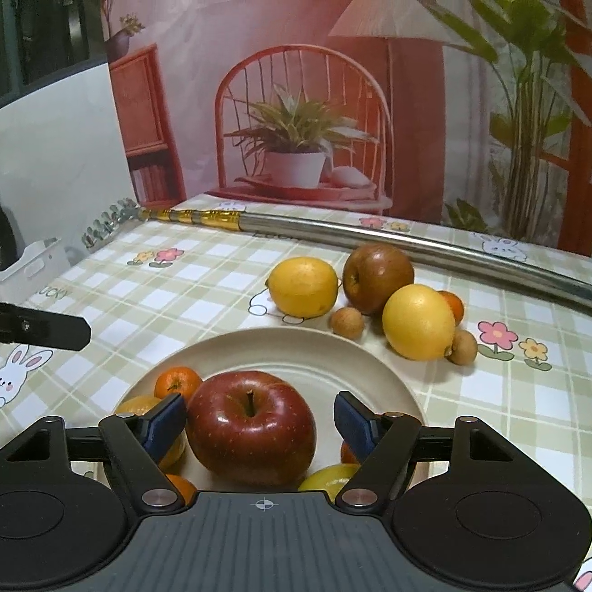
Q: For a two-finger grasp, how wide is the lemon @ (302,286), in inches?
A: Maybe 2.5 in.
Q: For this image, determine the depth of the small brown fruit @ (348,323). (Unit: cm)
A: Its depth is about 27.4 cm.
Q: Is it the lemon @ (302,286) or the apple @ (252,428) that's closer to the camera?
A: The apple is closer to the camera.
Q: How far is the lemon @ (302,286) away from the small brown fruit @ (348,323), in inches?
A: Just about 1.9 in.
